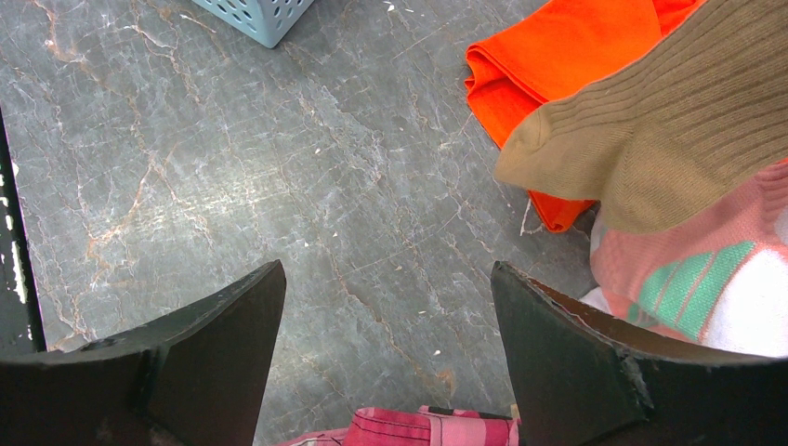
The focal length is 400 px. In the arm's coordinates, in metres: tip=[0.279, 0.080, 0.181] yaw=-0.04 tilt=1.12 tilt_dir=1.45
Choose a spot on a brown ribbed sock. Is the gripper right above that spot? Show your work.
Brown ribbed sock: pixel (663, 135)
Spot straight below the gripper: (356, 293)
Error right in the picture ≈ 0.114 m
Error up in the picture ≈ 0.055 m
Picture right, in the arm's axes = (cos(yaw), sin(yaw)) = (cos(-0.04), sin(-0.04)) = (0.999, -0.040)
Picture up, in the arm's axes = (-sin(yaw), cos(yaw)) = (0.040, 0.999)
Move = error right × picture right + error up × picture up = 0.114 × (0.999, -0.040) + 0.055 × (0.040, 0.999) = (0.116, 0.050) m
New position = tip + move = (0.279, 0.080) + (0.116, 0.050) = (0.395, 0.130) m
Distance to move = √(0.116² + 0.050²) = 0.126 m
Lined up (within 0.02 m)? 0.126 ≥ 0.02, so no
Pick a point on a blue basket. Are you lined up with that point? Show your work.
Blue basket: pixel (264, 19)
Spot straight below the gripper: (356, 293)
Error right in the picture ≈ -0.076 m
Error up in the picture ≈ 0.207 m
Picture right, in the arm's axes = (cos(yaw), sin(yaw)) = (cos(-0.04), sin(-0.04)) = (0.999, -0.040)
Picture up, in the arm's axes = (-sin(yaw), cos(yaw)) = (0.040, 0.999)
Move = error right × picture right + error up × picture up = -0.076 × (0.999, -0.040) + 0.207 × (0.040, 0.999) = (-0.068, 0.210) m
New position = tip + move = (0.279, 0.080) + (-0.068, 0.210) = (0.211, 0.290) m
Distance to move = √((-0.068)² + 0.210²) = 0.221 m
Lined up (within 0.02 m)? 0.221 ≥ 0.02, so no
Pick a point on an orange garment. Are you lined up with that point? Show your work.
Orange garment: pixel (581, 37)
Spot straight below the gripper: (356, 293)
Error right in the picture ≈ 0.194 m
Error up in the picture ≈ 0.223 m
Picture right, in the arm's axes = (cos(yaw), sin(yaw)) = (cos(-0.04), sin(-0.04)) = (0.999, -0.040)
Picture up, in the arm's axes = (-sin(yaw), cos(yaw)) = (0.040, 0.999)
Move = error right × picture right + error up × picture up = 0.194 × (0.999, -0.040) + 0.223 × (0.040, 0.999) = (0.203, 0.215) m
New position = tip + move = (0.279, 0.080) + (0.203, 0.215) = (0.482, 0.295) m
Distance to move = √(0.203² + 0.215²) = 0.296 m
Lined up (within 0.02 m)? 0.296 ≥ 0.02, so no
